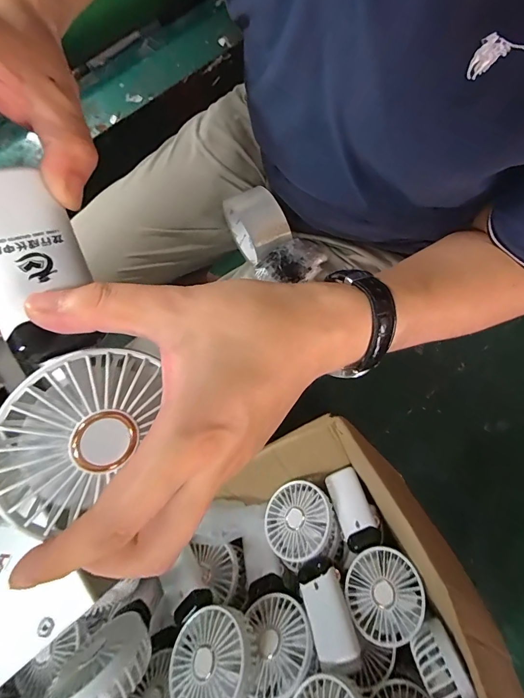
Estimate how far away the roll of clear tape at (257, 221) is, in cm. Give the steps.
Edge pixels: (230, 197), (262, 259)
Physical span ≈ 9.1 cm
Span in the image = √((262 − 230)² + (259 − 197)²) = 70 px
Focal length ≈ 370 px
Depth = focal length × physical span / span in the image = 370 × 9.1 / 70 = 48.1 cm
